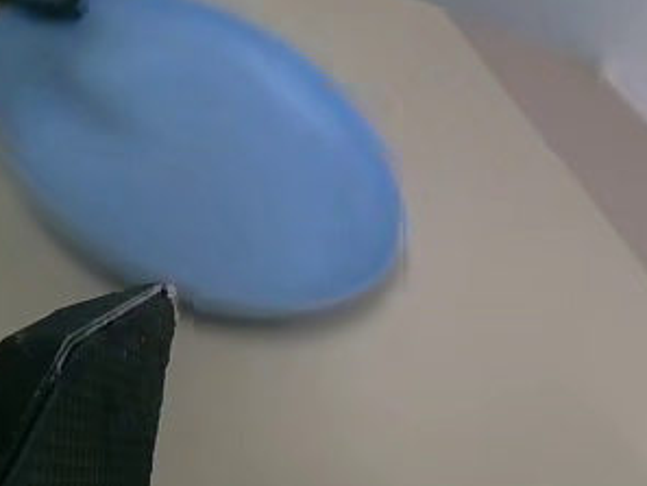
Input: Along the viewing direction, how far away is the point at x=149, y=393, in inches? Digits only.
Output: 3.7
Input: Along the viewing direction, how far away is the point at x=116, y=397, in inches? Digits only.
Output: 3.3
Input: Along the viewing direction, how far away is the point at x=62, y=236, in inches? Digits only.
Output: 12.6
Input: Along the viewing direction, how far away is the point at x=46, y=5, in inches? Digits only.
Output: 14.3
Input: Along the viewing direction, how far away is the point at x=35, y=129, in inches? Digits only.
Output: 13.8
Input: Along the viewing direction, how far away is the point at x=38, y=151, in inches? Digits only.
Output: 13.4
